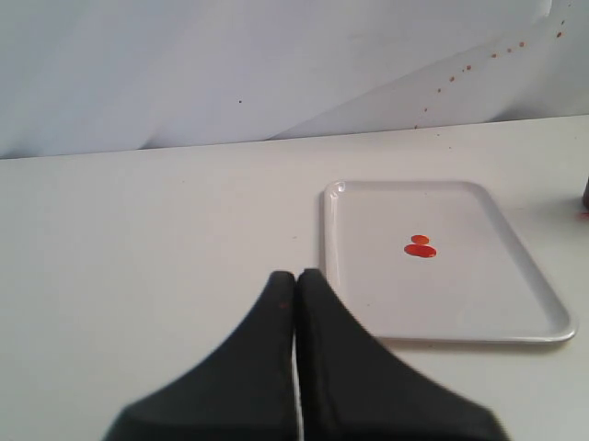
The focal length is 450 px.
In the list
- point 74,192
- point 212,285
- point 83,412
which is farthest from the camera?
point 74,192

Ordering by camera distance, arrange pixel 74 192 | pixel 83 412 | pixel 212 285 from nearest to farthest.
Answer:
pixel 83 412 → pixel 212 285 → pixel 74 192

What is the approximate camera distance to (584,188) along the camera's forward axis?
0.503 meters

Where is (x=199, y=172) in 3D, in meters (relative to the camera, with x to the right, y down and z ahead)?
(-0.130, -0.039, 0.627)

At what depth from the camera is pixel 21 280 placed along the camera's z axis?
1.440 feet

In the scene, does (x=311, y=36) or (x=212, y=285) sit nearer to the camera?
(x=212, y=285)

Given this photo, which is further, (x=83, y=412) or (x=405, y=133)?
(x=405, y=133)

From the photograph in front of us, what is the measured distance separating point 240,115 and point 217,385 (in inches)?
25.18

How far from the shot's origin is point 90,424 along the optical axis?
0.304 m

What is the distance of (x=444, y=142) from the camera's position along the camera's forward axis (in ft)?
2.224

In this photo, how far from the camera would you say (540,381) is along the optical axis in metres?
0.319

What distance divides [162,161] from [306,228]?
11.05 inches

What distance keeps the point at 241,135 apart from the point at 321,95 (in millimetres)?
137

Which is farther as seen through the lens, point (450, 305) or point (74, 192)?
point (74, 192)

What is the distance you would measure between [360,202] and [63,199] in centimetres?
37.1

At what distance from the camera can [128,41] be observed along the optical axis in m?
0.606

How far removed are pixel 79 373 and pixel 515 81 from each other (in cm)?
70.5

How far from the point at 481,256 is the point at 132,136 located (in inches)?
20.13

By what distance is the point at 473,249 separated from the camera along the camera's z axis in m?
0.451

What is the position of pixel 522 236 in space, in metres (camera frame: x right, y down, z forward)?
(0.234, 0.037, 0.466)

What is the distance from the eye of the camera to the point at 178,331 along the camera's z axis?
1.227 feet

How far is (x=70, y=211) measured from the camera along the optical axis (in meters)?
0.548

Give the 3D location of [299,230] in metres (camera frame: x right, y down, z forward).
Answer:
(0.007, 0.033, 0.494)
